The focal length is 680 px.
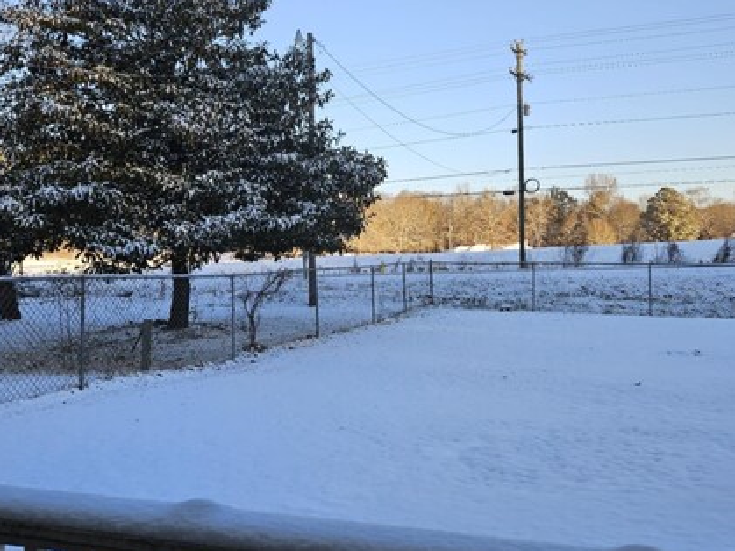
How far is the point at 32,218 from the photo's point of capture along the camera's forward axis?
10.3 m

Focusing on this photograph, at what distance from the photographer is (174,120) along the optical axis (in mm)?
10904

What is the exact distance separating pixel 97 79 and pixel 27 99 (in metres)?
1.12

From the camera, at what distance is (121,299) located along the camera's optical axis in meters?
11.3

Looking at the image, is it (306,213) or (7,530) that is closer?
(7,530)

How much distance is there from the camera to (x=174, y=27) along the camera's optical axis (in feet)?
38.6

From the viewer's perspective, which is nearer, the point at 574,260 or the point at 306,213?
the point at 306,213

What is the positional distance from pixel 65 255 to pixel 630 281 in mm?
15932

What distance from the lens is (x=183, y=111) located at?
36.6 feet

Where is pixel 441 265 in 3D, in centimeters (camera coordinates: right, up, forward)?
(266, 38, 2433)

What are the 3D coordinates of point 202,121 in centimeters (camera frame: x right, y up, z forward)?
(-275, 258, 1119)

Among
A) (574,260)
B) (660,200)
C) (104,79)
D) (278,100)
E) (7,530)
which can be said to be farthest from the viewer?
(660,200)

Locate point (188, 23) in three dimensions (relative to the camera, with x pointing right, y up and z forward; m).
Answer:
(-3.19, 4.50, 11.83)

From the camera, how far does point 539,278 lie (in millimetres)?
21420

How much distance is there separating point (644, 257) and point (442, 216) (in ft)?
126

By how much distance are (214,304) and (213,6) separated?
613 centimetres

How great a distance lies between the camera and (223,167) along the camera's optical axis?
1189cm

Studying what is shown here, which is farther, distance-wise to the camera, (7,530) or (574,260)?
(574,260)

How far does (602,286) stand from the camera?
795 inches

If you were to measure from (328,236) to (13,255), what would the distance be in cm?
542

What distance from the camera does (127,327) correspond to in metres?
11.8

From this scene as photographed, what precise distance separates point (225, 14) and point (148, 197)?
383 centimetres

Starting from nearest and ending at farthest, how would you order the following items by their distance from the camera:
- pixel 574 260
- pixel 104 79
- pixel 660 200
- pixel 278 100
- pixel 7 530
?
pixel 7 530 < pixel 104 79 < pixel 278 100 < pixel 574 260 < pixel 660 200
